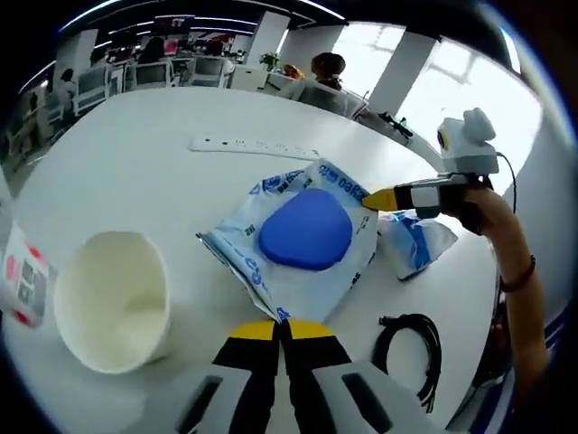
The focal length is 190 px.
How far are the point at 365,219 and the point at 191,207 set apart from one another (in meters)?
0.183

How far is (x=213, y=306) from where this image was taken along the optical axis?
0.127 metres

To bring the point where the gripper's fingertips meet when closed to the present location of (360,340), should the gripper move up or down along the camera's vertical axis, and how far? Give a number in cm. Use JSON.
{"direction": "down", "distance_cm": 5.0}

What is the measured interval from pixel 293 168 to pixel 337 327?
0.232m

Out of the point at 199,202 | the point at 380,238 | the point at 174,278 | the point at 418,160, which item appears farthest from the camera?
the point at 418,160

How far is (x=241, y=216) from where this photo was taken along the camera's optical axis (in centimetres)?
15.8

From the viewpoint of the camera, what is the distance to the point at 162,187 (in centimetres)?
17.9

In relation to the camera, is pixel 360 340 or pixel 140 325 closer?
pixel 140 325

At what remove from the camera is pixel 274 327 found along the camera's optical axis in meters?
0.094

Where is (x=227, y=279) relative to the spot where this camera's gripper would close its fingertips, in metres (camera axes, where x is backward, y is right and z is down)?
(-0.020, -0.045, -0.010)

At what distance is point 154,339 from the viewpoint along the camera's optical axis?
91 millimetres

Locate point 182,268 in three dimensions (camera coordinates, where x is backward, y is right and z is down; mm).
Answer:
(-136, -83, 32)

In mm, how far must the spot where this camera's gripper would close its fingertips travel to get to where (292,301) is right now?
10

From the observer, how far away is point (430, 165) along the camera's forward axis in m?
1.209

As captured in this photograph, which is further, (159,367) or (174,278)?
(174,278)

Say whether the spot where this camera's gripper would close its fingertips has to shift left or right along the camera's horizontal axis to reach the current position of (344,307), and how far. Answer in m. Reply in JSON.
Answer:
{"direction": "right", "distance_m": 0.057}

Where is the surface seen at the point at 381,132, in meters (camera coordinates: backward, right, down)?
(-1.903, 1.169, -1.184)

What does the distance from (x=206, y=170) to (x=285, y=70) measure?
139.81 inches

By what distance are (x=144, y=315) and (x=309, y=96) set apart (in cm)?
128.2

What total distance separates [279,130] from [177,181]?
274mm

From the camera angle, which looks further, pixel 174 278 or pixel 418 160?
pixel 418 160

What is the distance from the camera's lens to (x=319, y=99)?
3.270 feet

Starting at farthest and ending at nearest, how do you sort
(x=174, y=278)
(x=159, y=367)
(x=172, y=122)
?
(x=172, y=122) → (x=174, y=278) → (x=159, y=367)

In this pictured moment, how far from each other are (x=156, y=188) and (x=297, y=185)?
0.526 ft

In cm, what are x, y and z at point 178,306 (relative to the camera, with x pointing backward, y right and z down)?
(-11.6, -7.9, 5.7)

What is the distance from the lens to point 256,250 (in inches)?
5.87

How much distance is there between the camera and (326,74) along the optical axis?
37.87 inches
